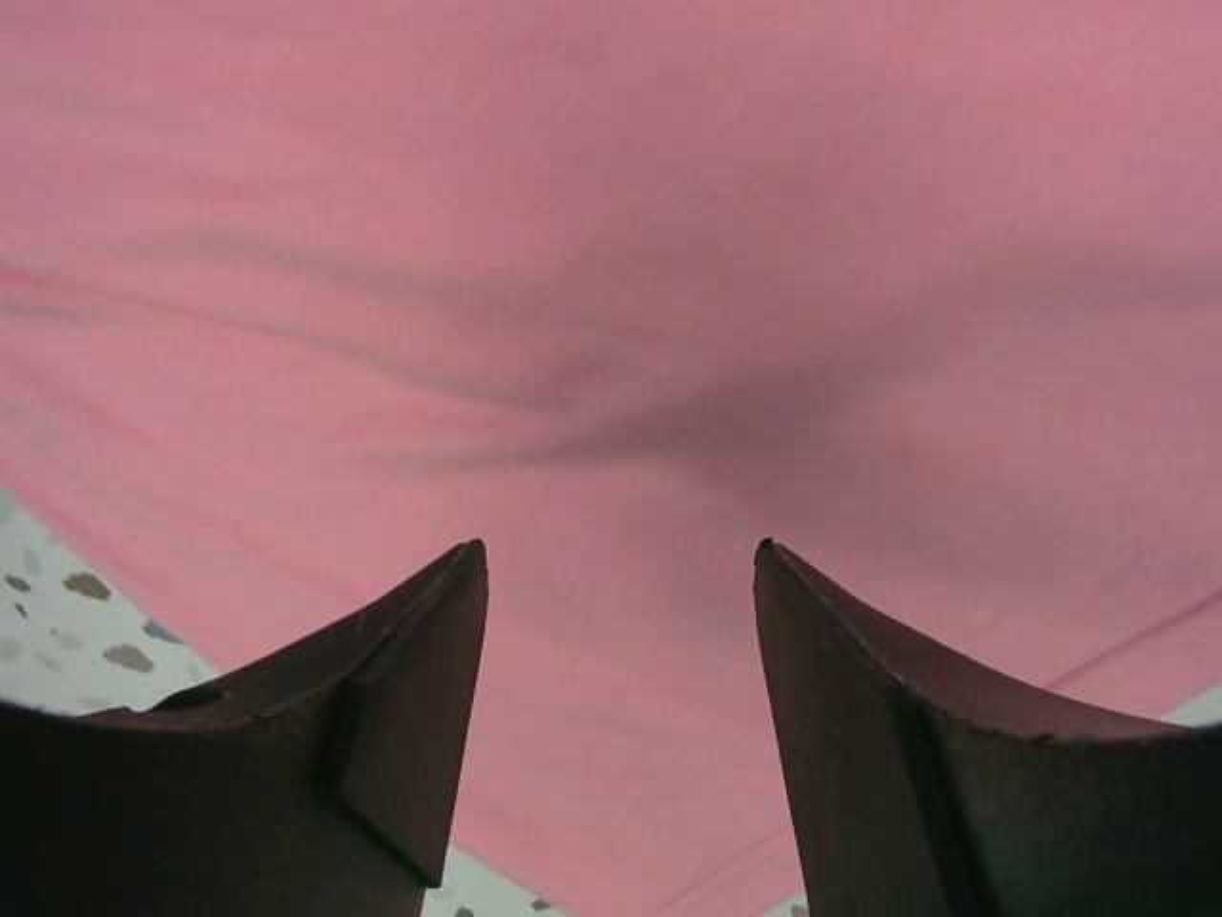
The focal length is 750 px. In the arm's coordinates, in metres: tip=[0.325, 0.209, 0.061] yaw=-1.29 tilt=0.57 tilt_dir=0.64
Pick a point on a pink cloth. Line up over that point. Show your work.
Pink cloth: pixel (621, 291)
Going straight down, the gripper lands at: (663, 475)
Error right in the image ≈ -0.010 m
Error up in the image ≈ 0.047 m
Image right, in the arm's axes = (cos(yaw), sin(yaw)) = (cos(-1.29), sin(-1.29)) = (0.277, -0.961)
Image up, in the arm's axes = (-sin(yaw), cos(yaw)) = (0.961, 0.277)
Move = error right × image right + error up × image up = -0.010 × (0.277, -0.961) + 0.047 × (0.961, 0.277) = (0.042, 0.023) m
Target = tip + move = (0.325, 0.209) + (0.042, 0.023) = (0.367, 0.232) m
Length of the move = √(0.042² + 0.023²) = 0.048 m
Lined up to begin with (within 0.02 m)? 0.048 ≥ 0.02, so no
